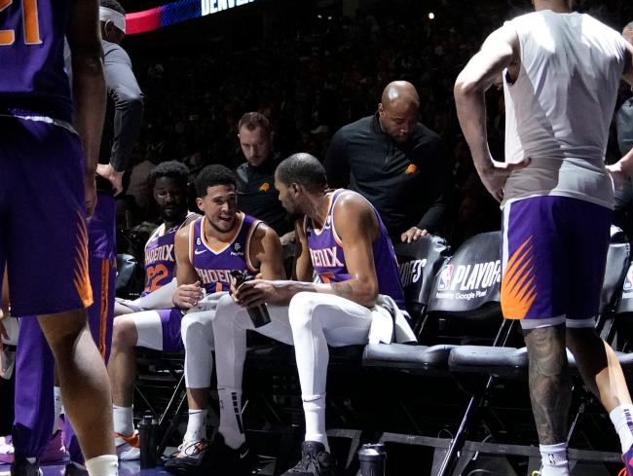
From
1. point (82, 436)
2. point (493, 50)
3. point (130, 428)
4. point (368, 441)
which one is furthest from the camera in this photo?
point (130, 428)

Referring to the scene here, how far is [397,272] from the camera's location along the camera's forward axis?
4.91m

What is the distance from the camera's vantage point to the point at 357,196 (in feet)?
15.8

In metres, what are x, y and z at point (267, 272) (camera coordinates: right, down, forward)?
(-0.24, 0.17, 5.24)

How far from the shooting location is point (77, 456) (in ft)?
13.0

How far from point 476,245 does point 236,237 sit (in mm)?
1358

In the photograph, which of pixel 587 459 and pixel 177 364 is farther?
pixel 177 364

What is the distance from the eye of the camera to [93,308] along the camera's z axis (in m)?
3.96

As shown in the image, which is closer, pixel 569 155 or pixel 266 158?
pixel 569 155

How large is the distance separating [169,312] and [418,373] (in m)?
1.87

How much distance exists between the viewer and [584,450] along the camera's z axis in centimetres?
383

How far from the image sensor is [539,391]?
11.3ft

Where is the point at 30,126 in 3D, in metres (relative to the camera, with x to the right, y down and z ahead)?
(-0.65, -0.26, 2.43)

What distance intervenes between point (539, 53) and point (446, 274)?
57.6 inches

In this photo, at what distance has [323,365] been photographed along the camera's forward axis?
4387mm

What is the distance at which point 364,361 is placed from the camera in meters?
4.35

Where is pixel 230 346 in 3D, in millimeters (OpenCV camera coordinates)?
(-388, 487, 4826)

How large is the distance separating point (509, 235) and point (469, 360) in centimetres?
54

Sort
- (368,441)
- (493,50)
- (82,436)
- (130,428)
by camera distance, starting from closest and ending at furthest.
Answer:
1. (82,436)
2. (493,50)
3. (368,441)
4. (130,428)

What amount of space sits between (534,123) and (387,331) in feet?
4.41

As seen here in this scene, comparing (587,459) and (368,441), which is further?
(368,441)

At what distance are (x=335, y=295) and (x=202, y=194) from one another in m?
1.22

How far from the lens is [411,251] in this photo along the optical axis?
5.18m
